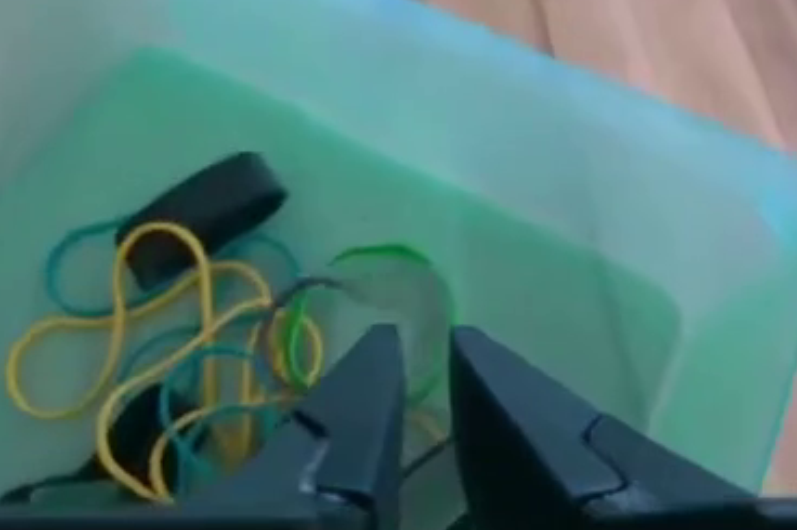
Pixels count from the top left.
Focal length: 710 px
Question: Point to the teal bin.
Answer: (x=659, y=269)

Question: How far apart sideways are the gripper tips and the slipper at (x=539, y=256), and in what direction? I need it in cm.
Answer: The camera can't see the slipper from here.

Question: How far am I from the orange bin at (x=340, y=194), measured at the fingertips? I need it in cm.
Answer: This photo doesn't show any orange bin.

